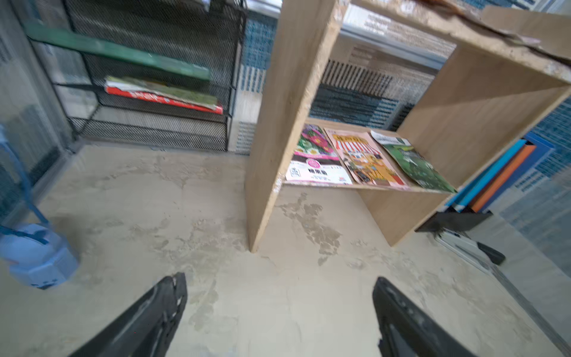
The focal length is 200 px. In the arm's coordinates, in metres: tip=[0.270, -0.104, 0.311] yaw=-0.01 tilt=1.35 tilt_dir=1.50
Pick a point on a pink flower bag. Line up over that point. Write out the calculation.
Pink flower bag: pixel (315, 157)
Where the gripper would land: below the picture
Offset right in the picture ≈ 0.089 m
Offset up in the picture ≈ 0.235 m
Picture right, in the arm's axes = (cos(yaw), sin(yaw)) = (cos(-0.01), sin(-0.01)) = (1.000, -0.010)
Picture up, in the arm's axes = (-sin(yaw), cos(yaw)) = (0.010, 1.000)
Move = offset right × picture right + offset up × picture up = 0.089 × (1.000, -0.010) + 0.235 × (0.010, 1.000) = (0.091, 0.234) m
Goal = tip + move = (0.270, -0.104) + (0.091, 0.234) = (0.361, 0.130) m
Distance to move = √(0.091² + 0.234²) = 0.251 m
Lined up before the move (within 0.02 m)? 0.251 ≥ 0.02, so no
